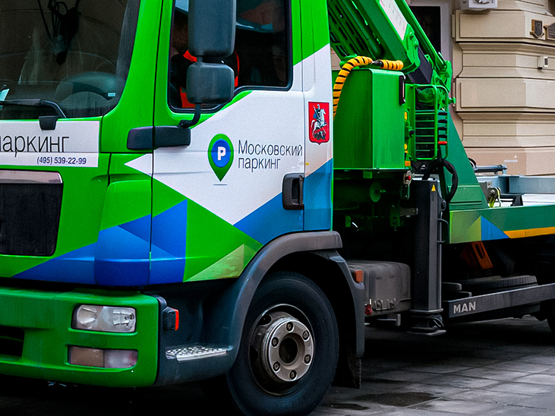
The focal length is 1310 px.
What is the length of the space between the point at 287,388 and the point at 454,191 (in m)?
1.97

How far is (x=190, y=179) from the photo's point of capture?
660 cm

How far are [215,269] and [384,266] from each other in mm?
1739

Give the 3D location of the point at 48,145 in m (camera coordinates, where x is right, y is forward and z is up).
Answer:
(-1.14, 6.47, 0.31)

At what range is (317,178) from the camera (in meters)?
7.43

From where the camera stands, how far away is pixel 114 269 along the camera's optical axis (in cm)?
637

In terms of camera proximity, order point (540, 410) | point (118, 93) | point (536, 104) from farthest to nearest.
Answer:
point (536, 104) → point (540, 410) → point (118, 93)

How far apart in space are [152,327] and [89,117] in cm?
107

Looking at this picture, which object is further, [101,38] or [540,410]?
[540,410]

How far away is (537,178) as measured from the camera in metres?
10.9

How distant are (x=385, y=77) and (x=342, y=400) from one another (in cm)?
200

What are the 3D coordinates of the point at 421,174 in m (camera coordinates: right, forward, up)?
(0.91, 8.34, 0.22)

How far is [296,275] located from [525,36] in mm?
8289

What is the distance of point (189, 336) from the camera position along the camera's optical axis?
22.2ft

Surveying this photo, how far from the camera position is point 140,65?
20.9 feet

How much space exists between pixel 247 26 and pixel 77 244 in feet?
4.93

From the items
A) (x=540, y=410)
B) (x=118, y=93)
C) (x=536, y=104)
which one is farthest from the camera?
(x=536, y=104)

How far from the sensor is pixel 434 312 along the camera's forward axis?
8349 mm

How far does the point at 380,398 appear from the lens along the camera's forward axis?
27.0 ft

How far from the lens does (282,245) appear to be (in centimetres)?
708

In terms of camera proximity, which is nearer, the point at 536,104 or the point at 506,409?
the point at 506,409

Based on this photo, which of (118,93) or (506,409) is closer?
(118,93)

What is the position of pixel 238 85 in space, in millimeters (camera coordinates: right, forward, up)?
(-208, 6902, 647)
